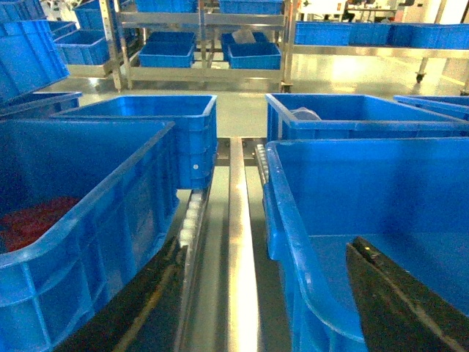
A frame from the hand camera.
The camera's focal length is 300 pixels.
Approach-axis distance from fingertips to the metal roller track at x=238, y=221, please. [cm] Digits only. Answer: 35.8
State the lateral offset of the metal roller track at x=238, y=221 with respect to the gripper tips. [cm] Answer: left: 1.0
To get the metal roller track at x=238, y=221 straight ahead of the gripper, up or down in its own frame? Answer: down
